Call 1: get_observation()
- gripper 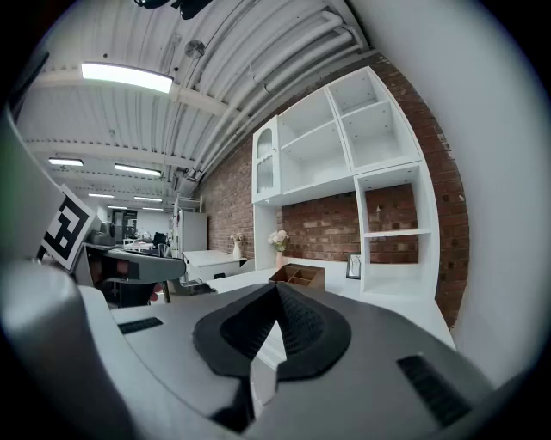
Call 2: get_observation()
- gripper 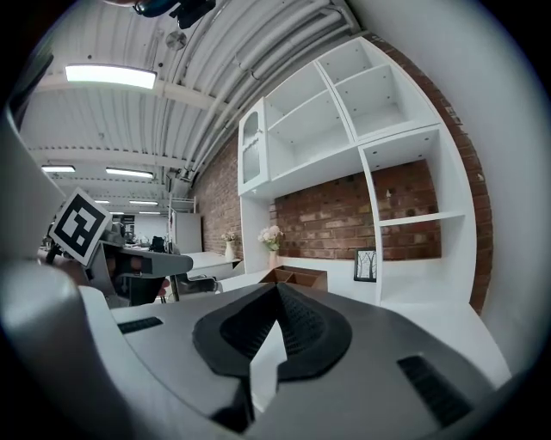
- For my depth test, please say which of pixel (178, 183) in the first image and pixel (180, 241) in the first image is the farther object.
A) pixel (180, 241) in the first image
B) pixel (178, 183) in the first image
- B) pixel (178, 183) in the first image
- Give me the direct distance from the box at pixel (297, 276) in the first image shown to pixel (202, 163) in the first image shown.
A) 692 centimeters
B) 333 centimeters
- B) 333 centimeters
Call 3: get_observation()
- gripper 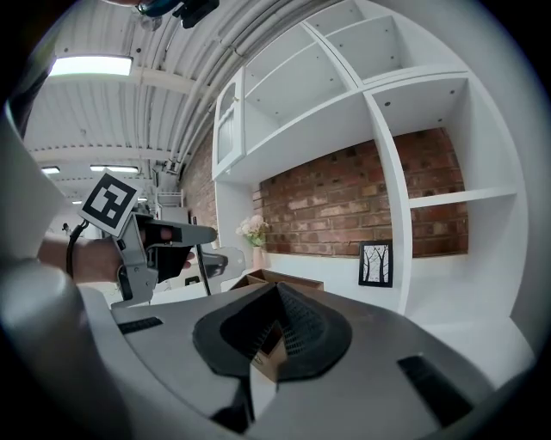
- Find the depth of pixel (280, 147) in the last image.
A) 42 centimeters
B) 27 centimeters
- A) 42 centimeters
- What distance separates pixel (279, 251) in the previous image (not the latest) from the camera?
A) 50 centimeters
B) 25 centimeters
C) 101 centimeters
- C) 101 centimeters
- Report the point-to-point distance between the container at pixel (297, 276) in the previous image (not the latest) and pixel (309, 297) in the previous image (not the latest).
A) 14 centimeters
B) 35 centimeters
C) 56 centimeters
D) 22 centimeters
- B) 35 centimeters
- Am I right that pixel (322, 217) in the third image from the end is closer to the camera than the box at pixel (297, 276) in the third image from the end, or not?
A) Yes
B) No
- B) No
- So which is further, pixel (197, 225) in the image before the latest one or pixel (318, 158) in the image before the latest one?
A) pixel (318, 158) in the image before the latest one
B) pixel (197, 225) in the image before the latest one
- B) pixel (197, 225) in the image before the latest one
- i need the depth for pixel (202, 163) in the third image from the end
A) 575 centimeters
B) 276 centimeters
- B) 276 centimeters
